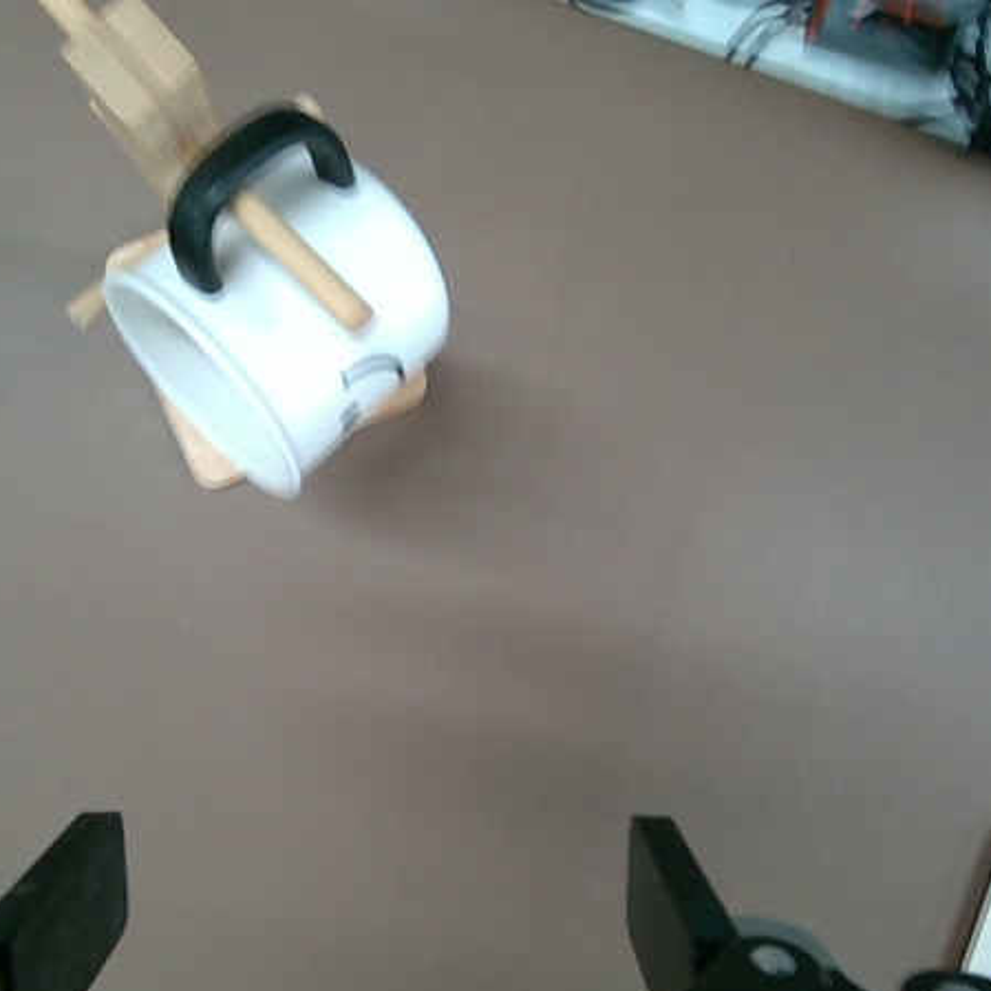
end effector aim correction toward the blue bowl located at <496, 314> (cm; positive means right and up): no blue bowl visible
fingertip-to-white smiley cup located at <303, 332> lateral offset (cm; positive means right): -3.0
